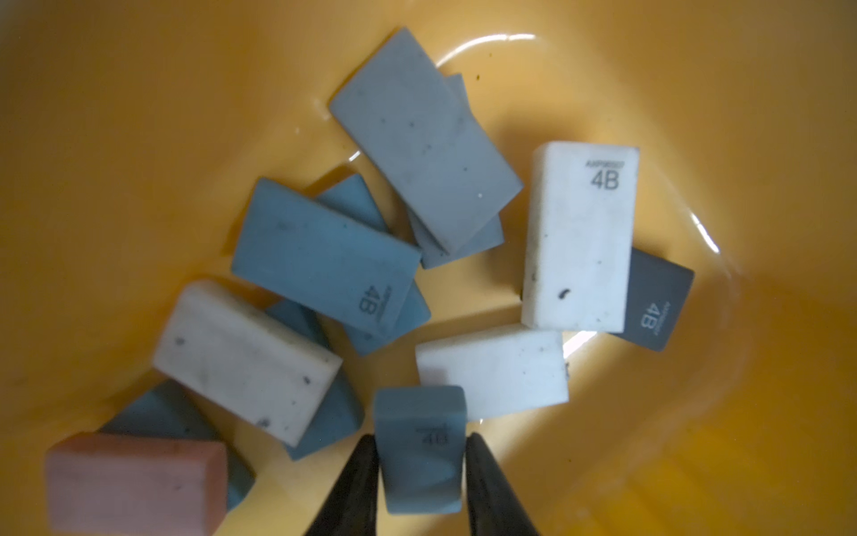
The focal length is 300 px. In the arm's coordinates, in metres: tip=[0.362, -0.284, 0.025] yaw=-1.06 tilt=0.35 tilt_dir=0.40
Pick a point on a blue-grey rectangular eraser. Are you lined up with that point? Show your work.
Blue-grey rectangular eraser: at (421, 416)
Going straight down, the gripper lands at: (424, 449)
Offset right in the image ~ -0.002 m
Offset up in the image ~ 0.019 m
Image right, in the arm's axes = (cos(yaw), sin(yaw)) = (cos(-1.06), sin(-1.06)) = (0.489, -0.872)
Image up, in the arm's axes = (-sin(yaw), cos(yaw)) = (0.872, 0.489)
Move = offset right * image right + offset up * image up = -0.002 * (0.489, -0.872) + 0.019 * (0.872, 0.489) = (0.016, 0.011) m
New position = tip + move = (0.362, -0.284) + (0.016, 0.011) = (0.378, -0.273) m
Distance to move = sqrt(0.016**2 + 0.011**2) = 0.019 m
Lined up (within 0.02 m)? 0.019 < 0.02, so yes
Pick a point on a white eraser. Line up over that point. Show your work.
White eraser: at (584, 175)
Going straight down, the gripper lands at: (424, 449)
Offset right in the image ~ 0.041 m
Offset up in the image ~ 0.077 m
Image right, in the arm's axes = (cos(yaw), sin(yaw)) = (cos(-1.06), sin(-1.06)) = (0.489, -0.872)
Image up, in the arm's axes = (-sin(yaw), cos(yaw)) = (0.872, 0.489)
Move = offset right * image right + offset up * image up = 0.041 * (0.489, -0.872) + 0.077 * (0.872, 0.489) = (0.087, 0.002) m
New position = tip + move = (0.362, -0.284) + (0.087, 0.002) = (0.449, -0.282) m
Distance to move = sqrt(0.087**2 + 0.002**2) = 0.087 m
Lined up to begin with (within 0.02 m)? 0.087 >= 0.02, so no
